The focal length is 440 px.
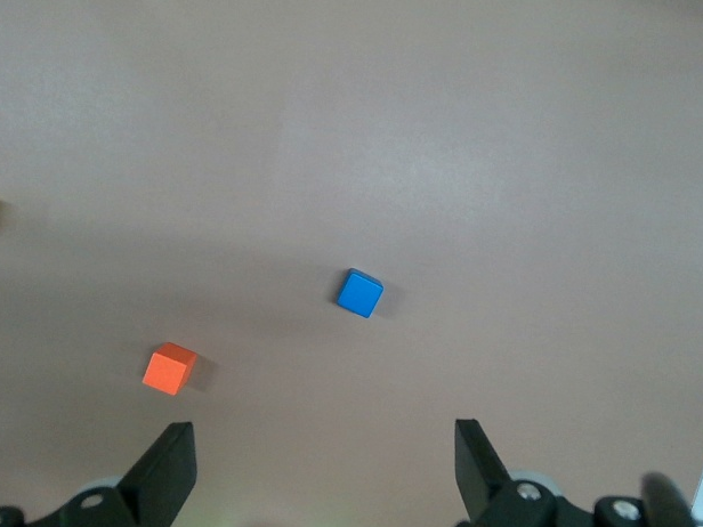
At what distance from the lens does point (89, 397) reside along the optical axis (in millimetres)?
671

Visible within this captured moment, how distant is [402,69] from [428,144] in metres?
0.11

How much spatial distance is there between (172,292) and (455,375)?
445mm

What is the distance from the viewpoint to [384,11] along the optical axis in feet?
1.99

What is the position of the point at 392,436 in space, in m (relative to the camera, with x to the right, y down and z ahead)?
(0.064, 0.272, 0.689)

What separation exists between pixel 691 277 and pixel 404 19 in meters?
0.57

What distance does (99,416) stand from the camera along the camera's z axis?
26.60 inches

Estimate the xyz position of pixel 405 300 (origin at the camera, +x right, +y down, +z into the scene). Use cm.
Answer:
(8.1, 5.5, 66.1)

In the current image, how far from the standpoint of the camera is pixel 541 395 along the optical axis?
26.97 inches

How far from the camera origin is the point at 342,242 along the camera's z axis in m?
0.65

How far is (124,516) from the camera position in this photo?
9.9cm

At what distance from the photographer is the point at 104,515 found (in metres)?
0.10

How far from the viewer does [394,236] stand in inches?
25.53

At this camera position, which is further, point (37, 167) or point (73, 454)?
point (73, 454)

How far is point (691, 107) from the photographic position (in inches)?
24.82

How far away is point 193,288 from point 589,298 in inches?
23.47

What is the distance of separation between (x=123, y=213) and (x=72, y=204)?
74 mm

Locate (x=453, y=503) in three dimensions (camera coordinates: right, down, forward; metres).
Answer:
(0.166, 0.390, 0.708)

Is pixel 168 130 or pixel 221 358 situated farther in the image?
pixel 221 358

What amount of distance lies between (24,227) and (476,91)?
67.6cm

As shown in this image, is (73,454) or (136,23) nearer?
(136,23)
